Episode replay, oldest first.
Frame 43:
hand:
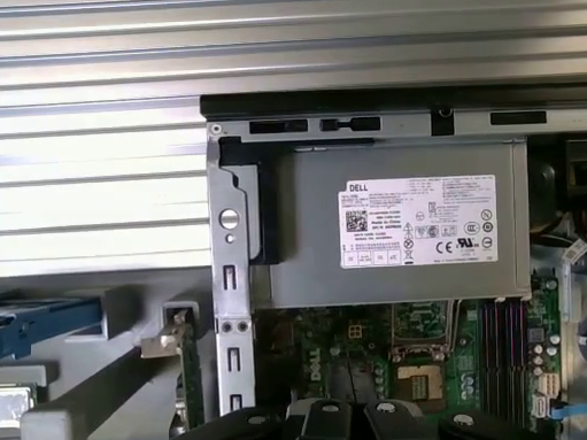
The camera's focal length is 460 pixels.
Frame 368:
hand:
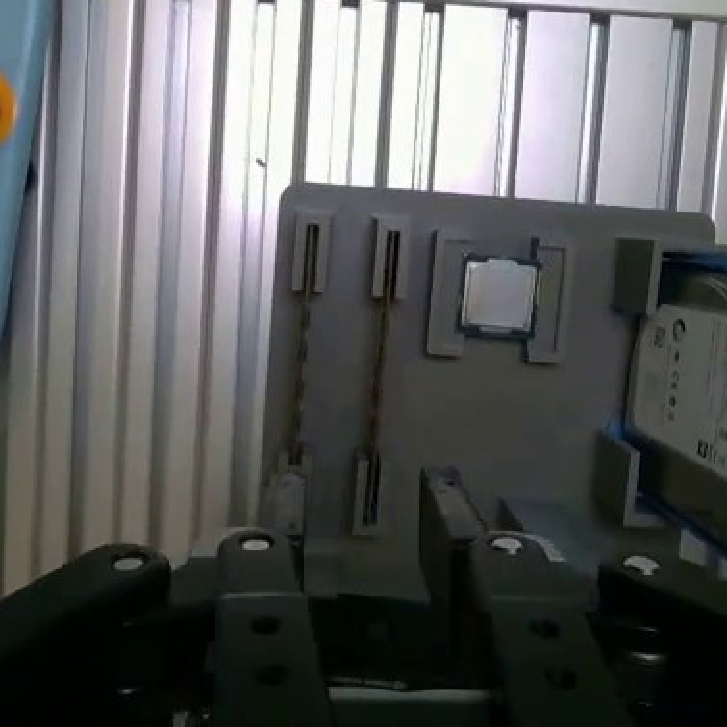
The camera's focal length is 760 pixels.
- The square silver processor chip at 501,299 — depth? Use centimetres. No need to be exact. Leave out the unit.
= 35
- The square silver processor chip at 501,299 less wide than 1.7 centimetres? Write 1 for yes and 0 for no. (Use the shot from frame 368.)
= 0
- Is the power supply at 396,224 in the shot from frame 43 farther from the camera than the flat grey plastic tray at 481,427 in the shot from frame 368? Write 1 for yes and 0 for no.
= 0
